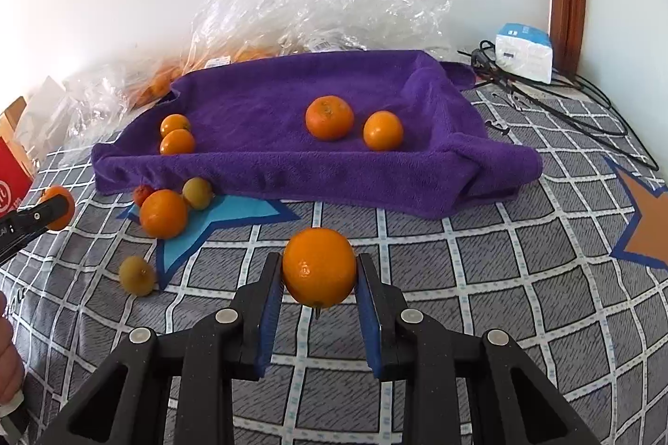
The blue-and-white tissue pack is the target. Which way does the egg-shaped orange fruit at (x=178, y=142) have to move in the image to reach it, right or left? Right.
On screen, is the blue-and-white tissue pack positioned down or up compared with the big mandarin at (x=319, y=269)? Up.
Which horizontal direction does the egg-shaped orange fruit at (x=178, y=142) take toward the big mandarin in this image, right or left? Right.
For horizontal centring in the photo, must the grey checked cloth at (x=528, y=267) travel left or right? Left.
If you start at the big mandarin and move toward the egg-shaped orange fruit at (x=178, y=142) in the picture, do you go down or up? Up.
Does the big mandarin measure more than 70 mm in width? No.
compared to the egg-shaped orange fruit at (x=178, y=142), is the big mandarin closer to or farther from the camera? Closer.
